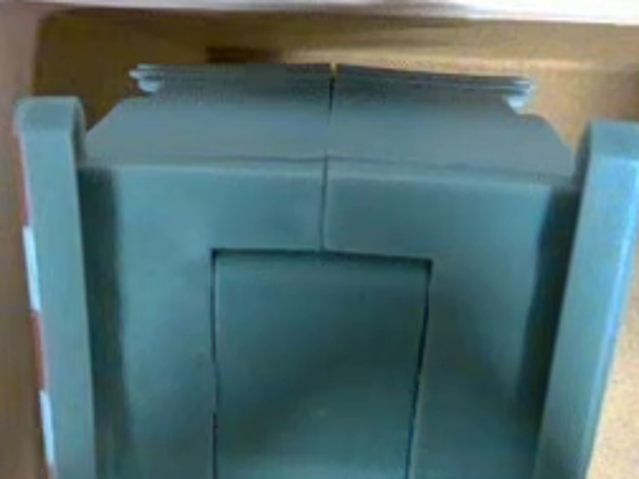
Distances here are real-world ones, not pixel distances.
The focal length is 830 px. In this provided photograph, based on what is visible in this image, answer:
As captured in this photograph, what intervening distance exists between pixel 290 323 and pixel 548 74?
4.69 inches

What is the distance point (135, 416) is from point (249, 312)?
16mm

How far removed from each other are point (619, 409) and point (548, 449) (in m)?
0.120

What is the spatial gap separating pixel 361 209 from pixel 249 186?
0.033 feet

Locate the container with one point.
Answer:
(490, 11)

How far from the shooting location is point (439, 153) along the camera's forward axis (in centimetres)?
7.6

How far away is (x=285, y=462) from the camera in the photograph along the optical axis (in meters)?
0.082

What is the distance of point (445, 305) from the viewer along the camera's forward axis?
0.077 metres

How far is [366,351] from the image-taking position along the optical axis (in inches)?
3.09

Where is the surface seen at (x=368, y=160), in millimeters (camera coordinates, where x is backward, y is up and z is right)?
(-74, 7, 4)

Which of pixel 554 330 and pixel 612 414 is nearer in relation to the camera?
pixel 554 330

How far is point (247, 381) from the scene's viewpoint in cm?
7.9

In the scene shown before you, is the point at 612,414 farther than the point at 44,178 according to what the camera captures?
Yes

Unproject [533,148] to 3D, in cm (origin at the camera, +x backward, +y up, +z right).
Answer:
(-7.9, 0.9, 2.0)

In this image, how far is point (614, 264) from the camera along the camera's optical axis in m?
0.072

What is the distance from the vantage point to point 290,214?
74 mm

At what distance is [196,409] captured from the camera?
0.080 m
